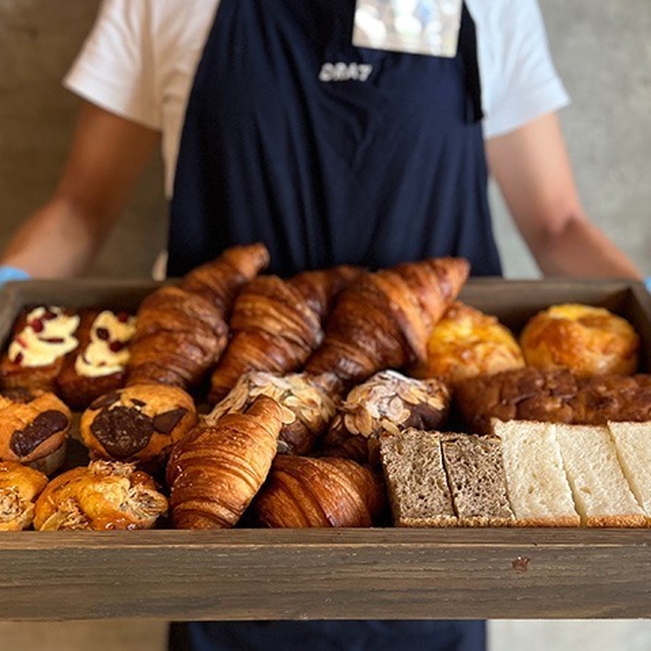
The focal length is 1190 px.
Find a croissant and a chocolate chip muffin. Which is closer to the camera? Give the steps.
Croissant: at (388, 318), depth ≈ 90.5 cm
Chocolate chip muffin: at (137, 424), depth ≈ 82.3 cm
Depths: 82.3 < 90.5
Closer: chocolate chip muffin
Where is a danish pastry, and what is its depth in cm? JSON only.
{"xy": [99, 499], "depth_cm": 74.1}
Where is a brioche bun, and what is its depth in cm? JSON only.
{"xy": [581, 340], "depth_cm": 92.9}
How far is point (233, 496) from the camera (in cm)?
73.1
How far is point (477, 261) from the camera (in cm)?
118.5
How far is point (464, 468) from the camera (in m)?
0.767
